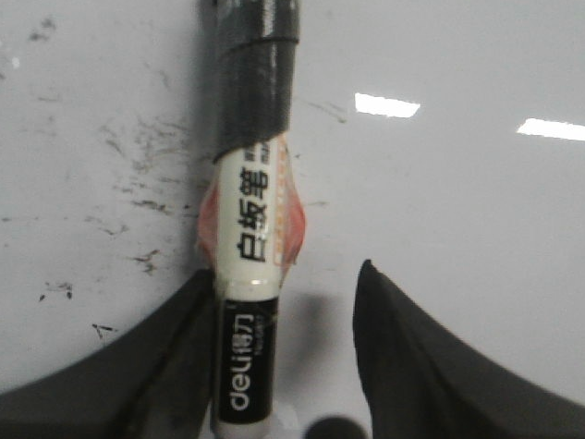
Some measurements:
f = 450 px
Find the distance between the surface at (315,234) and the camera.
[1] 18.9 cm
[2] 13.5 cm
[2] 13.5 cm

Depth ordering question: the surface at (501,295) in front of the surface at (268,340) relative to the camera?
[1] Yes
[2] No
[2] No

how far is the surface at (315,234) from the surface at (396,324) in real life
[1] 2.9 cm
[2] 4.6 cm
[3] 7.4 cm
[2] 4.6 cm

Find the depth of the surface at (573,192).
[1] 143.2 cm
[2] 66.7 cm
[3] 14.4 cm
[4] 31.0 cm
[3] 14.4 cm

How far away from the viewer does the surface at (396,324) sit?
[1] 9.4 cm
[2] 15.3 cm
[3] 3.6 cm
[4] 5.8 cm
[1] 9.4 cm

